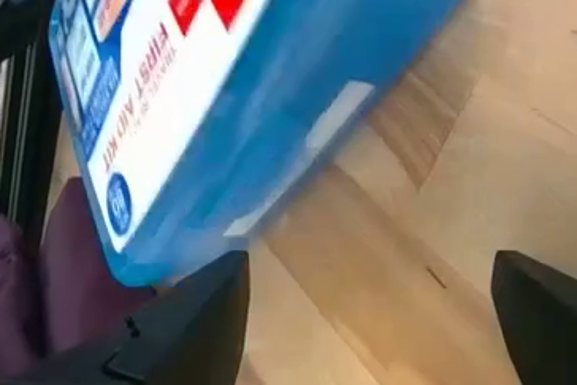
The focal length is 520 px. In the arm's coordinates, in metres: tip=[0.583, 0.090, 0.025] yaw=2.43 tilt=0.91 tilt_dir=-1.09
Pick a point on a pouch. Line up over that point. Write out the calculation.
Pouch: at (75, 285)
Going straight down, the gripper lands at: (458, 267)
Offset right in the image ≈ -0.177 m
Offset up in the image ≈ -0.032 m
Image right, in the arm's axes = (cos(yaw), sin(yaw)) = (cos(2.43), sin(2.43)) = (-0.757, 0.653)
Image up, in the arm's axes = (-sin(yaw), cos(yaw)) = (-0.653, -0.757)
Move = offset right · image right + offset up · image up = -0.177 · (-0.757, 0.653) + (-0.032) · (-0.653, -0.757) = (0.155, -0.091) m
Goal = tip + move = (0.583, 0.090) + (0.155, -0.091) = (0.738, -0.001) m
Distance to move = √(0.155² + (-0.091)²) = 0.180 m
Lined up already (within 0.02 m)? 0.180 ≥ 0.02, so no
